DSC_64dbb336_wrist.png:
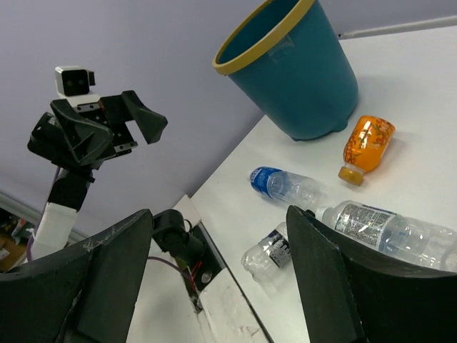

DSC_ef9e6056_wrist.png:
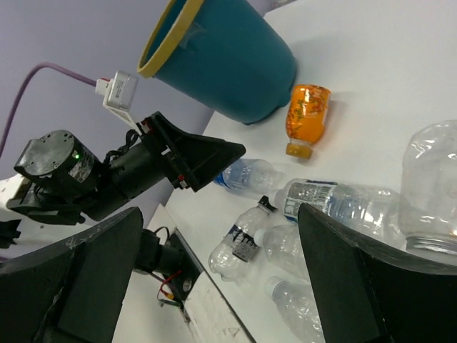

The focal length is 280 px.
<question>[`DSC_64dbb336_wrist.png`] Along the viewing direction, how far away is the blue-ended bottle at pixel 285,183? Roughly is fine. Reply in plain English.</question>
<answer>Along the camera's viewing axis, the blue-ended bottle at pixel 285,183 is 585 mm out.</answer>
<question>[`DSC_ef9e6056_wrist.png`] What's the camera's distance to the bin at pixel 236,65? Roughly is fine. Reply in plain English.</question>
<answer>The range from the camera to the bin at pixel 236,65 is 507 mm.</answer>
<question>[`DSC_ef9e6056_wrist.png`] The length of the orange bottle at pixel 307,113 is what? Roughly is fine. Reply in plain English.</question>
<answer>The longest visible dimension of the orange bottle at pixel 307,113 is 117 mm.</answer>
